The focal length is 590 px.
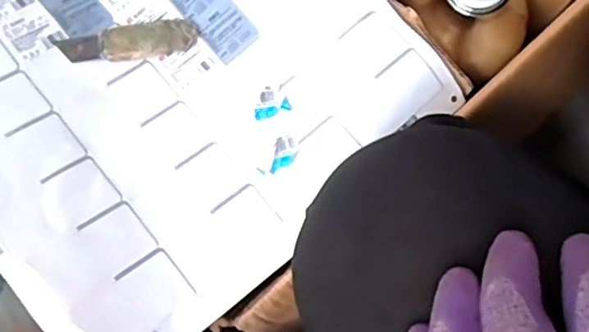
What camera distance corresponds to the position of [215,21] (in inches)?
16.52

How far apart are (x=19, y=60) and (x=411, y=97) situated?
265 mm

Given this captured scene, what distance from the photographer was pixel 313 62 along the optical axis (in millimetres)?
409

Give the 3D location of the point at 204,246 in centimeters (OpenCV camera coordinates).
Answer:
(-5.7, 5.1, 37.6)

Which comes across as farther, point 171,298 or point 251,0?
point 251,0

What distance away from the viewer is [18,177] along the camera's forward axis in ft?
1.170

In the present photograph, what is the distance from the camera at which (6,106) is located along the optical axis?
0.375 meters

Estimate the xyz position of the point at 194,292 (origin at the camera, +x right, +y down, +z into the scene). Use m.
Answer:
(-0.062, 0.078, 0.363)

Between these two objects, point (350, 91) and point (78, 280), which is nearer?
point (78, 280)

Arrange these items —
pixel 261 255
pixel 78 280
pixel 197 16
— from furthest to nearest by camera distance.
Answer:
pixel 197 16
pixel 261 255
pixel 78 280

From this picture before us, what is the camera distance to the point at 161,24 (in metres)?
0.414

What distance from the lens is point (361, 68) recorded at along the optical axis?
16.07 inches

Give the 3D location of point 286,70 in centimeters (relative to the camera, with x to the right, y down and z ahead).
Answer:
(-0.5, -6.6, 40.6)

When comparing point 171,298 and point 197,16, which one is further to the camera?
point 197,16

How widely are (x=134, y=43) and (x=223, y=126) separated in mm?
85

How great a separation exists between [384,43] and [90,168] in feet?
0.704

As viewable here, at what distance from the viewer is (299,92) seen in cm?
40.3

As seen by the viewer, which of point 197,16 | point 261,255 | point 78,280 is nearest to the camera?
point 78,280

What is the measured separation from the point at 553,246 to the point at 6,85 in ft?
1.100

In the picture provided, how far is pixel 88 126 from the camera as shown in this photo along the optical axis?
38.5 centimetres

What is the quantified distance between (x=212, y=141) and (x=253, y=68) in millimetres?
59

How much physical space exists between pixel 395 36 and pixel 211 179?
0.531ft

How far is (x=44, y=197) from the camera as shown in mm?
357
